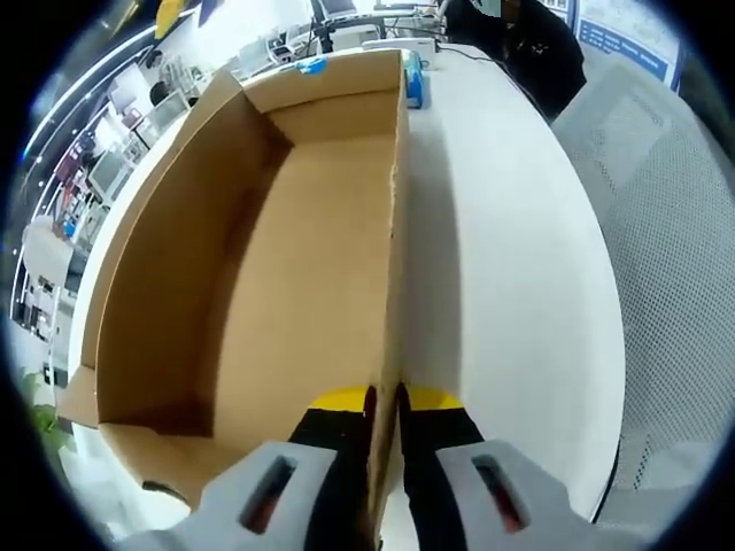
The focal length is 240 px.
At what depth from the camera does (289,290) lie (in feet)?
0.49

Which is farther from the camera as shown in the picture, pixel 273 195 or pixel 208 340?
pixel 273 195

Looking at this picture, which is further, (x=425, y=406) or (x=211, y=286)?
(x=211, y=286)

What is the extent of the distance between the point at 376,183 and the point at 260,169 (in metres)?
0.13

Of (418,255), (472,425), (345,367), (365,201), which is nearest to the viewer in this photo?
(472,425)

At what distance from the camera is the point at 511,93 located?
0.24m

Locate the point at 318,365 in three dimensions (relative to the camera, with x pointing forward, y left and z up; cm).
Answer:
(13.1, 3.6, -5.0)

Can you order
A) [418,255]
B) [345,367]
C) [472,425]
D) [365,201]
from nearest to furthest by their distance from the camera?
[472,425] → [345,367] → [418,255] → [365,201]

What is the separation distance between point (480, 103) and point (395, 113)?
136 millimetres

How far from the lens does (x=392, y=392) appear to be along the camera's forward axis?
9.4 centimetres

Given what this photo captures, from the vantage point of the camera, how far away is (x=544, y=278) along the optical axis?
133 mm

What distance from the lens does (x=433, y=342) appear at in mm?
128

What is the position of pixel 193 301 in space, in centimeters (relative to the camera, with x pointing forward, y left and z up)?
(14.1, 14.1, -1.6)

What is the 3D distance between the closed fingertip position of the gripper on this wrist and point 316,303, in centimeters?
5.6

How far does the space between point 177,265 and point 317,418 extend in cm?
14.4

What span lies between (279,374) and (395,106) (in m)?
0.23

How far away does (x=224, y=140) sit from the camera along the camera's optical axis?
15.1cm

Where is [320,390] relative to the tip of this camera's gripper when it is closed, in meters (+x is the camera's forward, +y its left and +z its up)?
(0.001, 0.032, -0.013)

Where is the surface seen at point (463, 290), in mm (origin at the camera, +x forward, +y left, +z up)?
(138, -48, -7)

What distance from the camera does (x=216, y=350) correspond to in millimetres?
141

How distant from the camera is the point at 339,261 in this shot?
0.15 meters

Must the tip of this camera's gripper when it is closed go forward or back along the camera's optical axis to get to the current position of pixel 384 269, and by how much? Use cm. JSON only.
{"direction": "forward", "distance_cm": 2.5}

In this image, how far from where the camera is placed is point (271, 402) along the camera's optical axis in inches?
4.91

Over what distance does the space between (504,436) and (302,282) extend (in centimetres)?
15.5

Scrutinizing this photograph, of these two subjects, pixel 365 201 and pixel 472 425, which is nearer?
pixel 472 425

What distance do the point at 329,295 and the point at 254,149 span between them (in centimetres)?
17.2

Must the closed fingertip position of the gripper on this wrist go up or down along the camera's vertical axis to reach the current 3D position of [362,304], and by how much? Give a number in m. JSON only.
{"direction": "up", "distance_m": 0.036}
